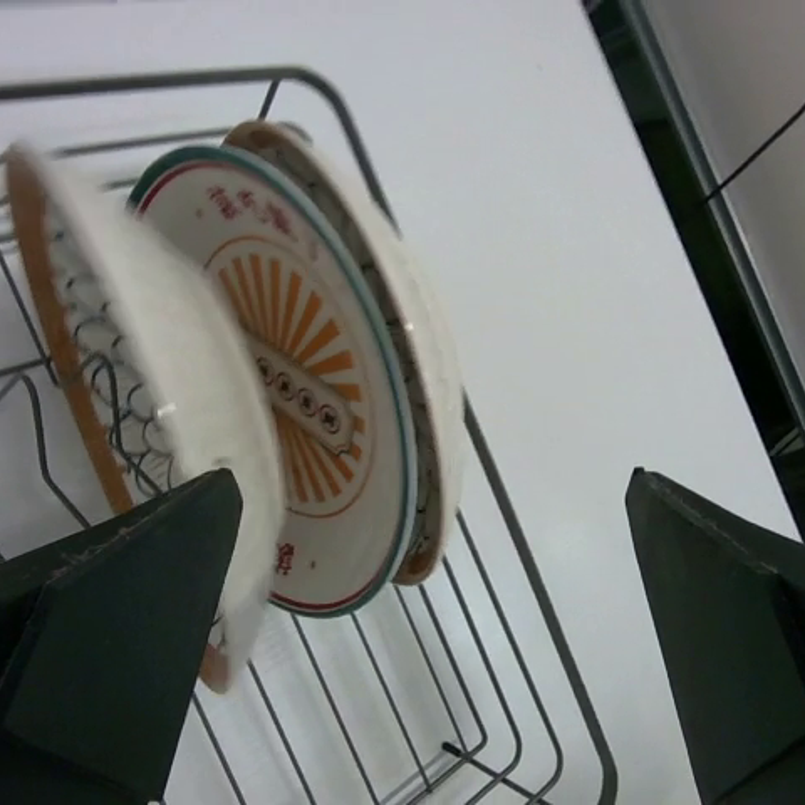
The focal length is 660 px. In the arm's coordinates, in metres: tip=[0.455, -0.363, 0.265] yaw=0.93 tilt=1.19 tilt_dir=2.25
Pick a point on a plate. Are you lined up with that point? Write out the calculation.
Plate: at (230, 210)
Spot straight below the gripper: (201, 536)
Error right in the picture ≈ -0.026 m (measured in the arm's xy plane; from this camera angle, the point appears right of the landing spot)
Error up in the picture ≈ 0.119 m
Picture right, in the arm's axes = (cos(yaw), sin(yaw)) = (cos(0.93), sin(0.93)) = (0.598, 0.802)
Picture up, in the arm's axes = (-sin(yaw), cos(yaw)) = (-0.802, 0.598)
Move = error right · picture right + error up · picture up = -0.026 · (0.598, 0.802) + 0.119 · (-0.802, 0.598) = (-0.111, 0.050) m
Goal = tip + move = (0.455, -0.363) + (-0.111, 0.050) = (0.344, -0.313) m
Distance to move = √((-0.111)² + 0.050²) = 0.122 m
Lined up (within 0.02 m)? 0.122 ≥ 0.02, so no
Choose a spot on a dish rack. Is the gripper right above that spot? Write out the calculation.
Dish rack: at (443, 695)
Spot straight below the gripper: (201, 536)
Error right in the picture ≈ 0.154 m
Error up in the picture ≈ -0.095 m
Picture right, in the arm's axes = (cos(yaw), sin(yaw)) = (cos(0.93), sin(0.93)) = (0.598, 0.802)
Picture up, in the arm's axes = (-sin(yaw), cos(yaw)) = (-0.802, 0.598)
Move = error right · picture right + error up · picture up = 0.154 · (0.598, 0.802) + (-0.095) · (-0.802, 0.598) = (0.168, 0.067) m
Goal = tip + move = (0.455, -0.363) + (0.168, 0.067) = (0.623, -0.296) m
Distance to move = √(0.168² + 0.067²) = 0.181 m
Lined up (within 0.02 m)? 0.181 ≥ 0.02, so no
